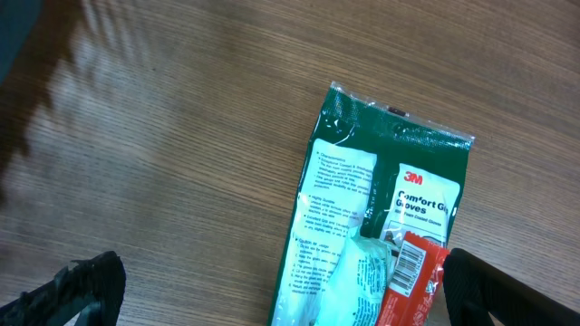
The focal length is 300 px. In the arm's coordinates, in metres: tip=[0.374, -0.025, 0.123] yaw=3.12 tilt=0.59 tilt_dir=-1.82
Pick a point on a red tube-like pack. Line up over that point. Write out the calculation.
Red tube-like pack: pixel (415, 283)
Spot straight below the gripper: (262, 227)
Offset right in the picture ≈ 0.095 m
Offset up in the picture ≈ -0.032 m
Picture right, in the arm's axes = (cos(yaw), sin(yaw)) = (cos(3.12), sin(3.12)) = (-1.000, 0.022)
Picture up, in the arm's axes = (-sin(yaw), cos(yaw)) = (-0.022, -1.000)
Move = offset right × picture right + offset up × picture up = 0.095 × (-1.000, 0.022) + (-0.032) × (-0.022, -1.000) = (-0.094, 0.034) m
Target = tip + move = (0.374, -0.025) + (-0.094, 0.034) = (0.280, 0.009) m
Distance to move = √((-0.094)² + 0.034²) = 0.100 m
Lined up to begin with (within 0.02 m)? 0.100 ≥ 0.02, so no
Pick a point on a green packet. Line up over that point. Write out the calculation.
Green packet: pixel (383, 177)
Spot straight below the gripper: (262, 227)
Offset right in the picture ≈ 0.092 m
Offset up in the picture ≈ 0.040 m
Picture right, in the arm's axes = (cos(yaw), sin(yaw)) = (cos(3.12), sin(3.12)) = (-1.000, 0.022)
Picture up, in the arm's axes = (-sin(yaw), cos(yaw)) = (-0.022, -1.000)
Move = offset right × picture right + offset up × picture up = 0.092 × (-1.000, 0.022) + 0.040 × (-0.022, -1.000) = (-0.093, -0.038) m
Target = tip + move = (0.374, -0.025) + (-0.093, -0.038) = (0.281, -0.063) m
Distance to move = √((-0.093)² + (-0.038)²) = 0.100 m
Lined up to begin with (within 0.02 m)? 0.100 ≥ 0.02, so no
